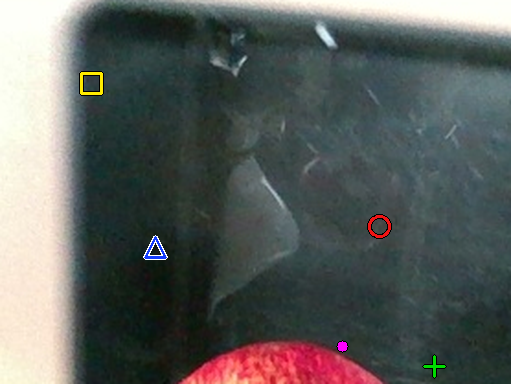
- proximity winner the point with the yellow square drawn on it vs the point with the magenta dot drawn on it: point with the yellow square drawn on it
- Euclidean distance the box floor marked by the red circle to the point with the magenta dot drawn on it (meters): 0.058
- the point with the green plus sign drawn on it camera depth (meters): 0.305
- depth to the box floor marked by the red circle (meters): 0.294
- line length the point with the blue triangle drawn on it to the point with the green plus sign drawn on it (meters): 0.131
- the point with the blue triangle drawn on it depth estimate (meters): 0.286
